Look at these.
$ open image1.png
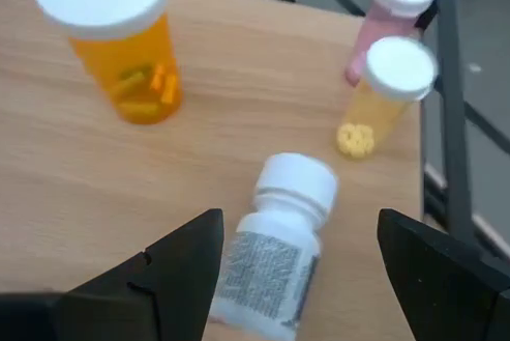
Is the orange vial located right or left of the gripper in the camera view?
right

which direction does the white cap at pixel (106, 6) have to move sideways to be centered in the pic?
right

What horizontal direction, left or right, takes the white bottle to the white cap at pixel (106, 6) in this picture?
left

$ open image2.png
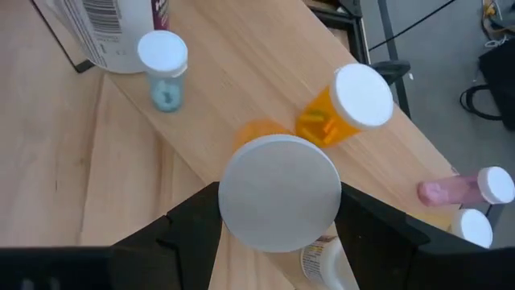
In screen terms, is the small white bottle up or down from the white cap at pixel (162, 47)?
down

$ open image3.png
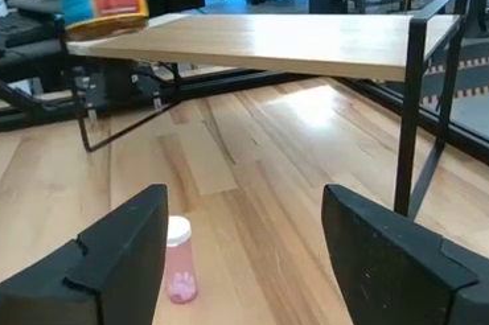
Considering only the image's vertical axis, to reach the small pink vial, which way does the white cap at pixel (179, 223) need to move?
down

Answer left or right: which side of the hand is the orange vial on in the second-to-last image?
right

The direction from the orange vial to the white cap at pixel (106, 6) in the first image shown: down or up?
up

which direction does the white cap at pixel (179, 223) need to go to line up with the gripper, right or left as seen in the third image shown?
right

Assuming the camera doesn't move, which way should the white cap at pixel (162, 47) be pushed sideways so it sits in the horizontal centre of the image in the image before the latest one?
right

